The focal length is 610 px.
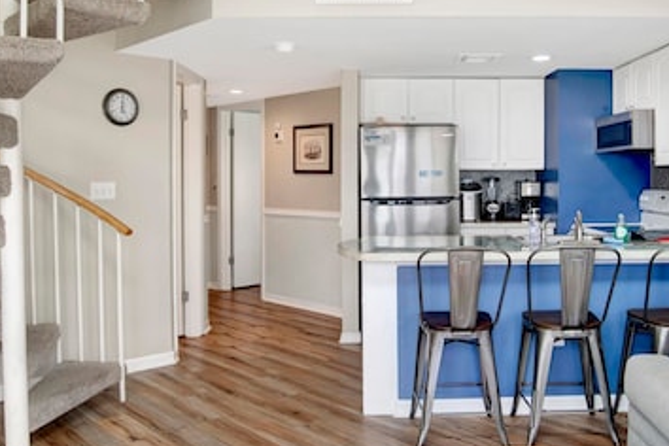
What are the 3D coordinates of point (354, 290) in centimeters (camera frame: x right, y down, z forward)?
(16, 52, 483)

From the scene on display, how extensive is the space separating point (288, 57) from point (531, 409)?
2610 mm

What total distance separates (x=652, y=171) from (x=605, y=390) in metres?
2.41

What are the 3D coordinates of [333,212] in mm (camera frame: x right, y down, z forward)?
(1, -103, 5571)

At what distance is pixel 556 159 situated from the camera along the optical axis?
15.4 feet

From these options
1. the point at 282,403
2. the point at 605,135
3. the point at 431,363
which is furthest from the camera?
the point at 605,135

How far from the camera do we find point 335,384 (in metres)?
3.85

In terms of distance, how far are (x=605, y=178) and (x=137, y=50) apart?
139 inches

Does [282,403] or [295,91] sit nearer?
[282,403]

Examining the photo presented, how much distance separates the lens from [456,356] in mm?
3326

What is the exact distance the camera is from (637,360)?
2.56 meters

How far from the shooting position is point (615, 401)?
3.27 m

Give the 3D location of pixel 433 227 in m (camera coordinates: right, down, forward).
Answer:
(0.78, 0.03, 4.77)

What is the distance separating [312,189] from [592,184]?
8.10 feet

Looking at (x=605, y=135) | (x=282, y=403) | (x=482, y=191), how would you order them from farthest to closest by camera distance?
(x=482, y=191) > (x=605, y=135) > (x=282, y=403)

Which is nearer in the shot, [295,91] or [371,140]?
[371,140]

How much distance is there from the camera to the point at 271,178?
6.17m

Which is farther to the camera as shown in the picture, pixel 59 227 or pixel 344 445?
pixel 59 227

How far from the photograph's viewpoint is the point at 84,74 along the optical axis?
12.5ft

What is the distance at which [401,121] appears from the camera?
4.84 metres

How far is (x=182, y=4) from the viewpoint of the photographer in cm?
323

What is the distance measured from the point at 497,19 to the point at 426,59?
1.13m

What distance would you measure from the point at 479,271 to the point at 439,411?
0.95 meters
